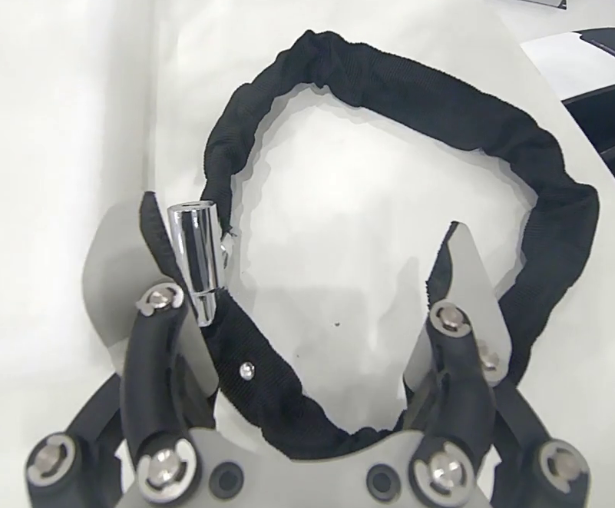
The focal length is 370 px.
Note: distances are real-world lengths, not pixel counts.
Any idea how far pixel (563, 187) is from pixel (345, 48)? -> 13.3 cm
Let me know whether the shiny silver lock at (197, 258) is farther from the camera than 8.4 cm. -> yes
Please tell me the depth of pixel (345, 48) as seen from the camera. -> 19.1 cm
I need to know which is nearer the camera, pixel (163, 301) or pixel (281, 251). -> pixel (163, 301)
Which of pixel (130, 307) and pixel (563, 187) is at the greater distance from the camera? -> pixel (563, 187)
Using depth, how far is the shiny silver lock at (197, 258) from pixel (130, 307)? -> 4.9 cm
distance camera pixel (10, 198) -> 15.2 cm
